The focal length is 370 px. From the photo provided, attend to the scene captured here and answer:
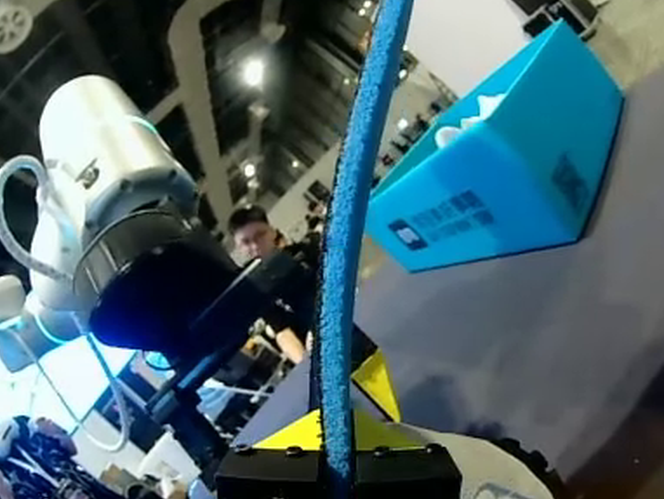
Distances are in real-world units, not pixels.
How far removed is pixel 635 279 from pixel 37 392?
208.5 centimetres

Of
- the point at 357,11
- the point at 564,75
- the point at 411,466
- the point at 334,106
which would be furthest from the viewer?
the point at 334,106

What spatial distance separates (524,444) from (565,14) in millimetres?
6279

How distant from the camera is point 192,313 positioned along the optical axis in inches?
7.20

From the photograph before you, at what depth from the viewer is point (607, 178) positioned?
0.982 feet

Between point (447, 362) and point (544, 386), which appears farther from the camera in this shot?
point (447, 362)

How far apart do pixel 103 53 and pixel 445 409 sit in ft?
19.320

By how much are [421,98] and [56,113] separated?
7399 millimetres

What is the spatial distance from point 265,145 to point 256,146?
19.0cm

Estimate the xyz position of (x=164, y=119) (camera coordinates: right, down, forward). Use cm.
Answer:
(-308.6, -244.8, 597.0)

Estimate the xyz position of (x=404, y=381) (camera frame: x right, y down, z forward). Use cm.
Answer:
(7.7, 14.1, 36.9)

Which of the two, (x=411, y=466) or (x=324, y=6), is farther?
(x=324, y=6)

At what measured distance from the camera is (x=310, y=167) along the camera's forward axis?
7636 mm

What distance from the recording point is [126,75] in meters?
4.680

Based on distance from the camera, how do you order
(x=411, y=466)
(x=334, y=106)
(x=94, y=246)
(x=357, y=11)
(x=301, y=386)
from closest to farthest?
(x=411, y=466)
(x=94, y=246)
(x=301, y=386)
(x=357, y=11)
(x=334, y=106)

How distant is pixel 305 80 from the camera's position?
24.027 feet

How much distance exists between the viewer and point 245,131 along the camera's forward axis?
7451mm

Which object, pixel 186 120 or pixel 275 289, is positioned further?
pixel 186 120

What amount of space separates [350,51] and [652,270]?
7863 millimetres

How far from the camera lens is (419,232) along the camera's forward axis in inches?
19.29

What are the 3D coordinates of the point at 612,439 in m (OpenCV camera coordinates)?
(0.149, 0.097, 0.131)

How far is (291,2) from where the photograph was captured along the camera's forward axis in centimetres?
599.2

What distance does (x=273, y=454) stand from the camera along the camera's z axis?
78 millimetres
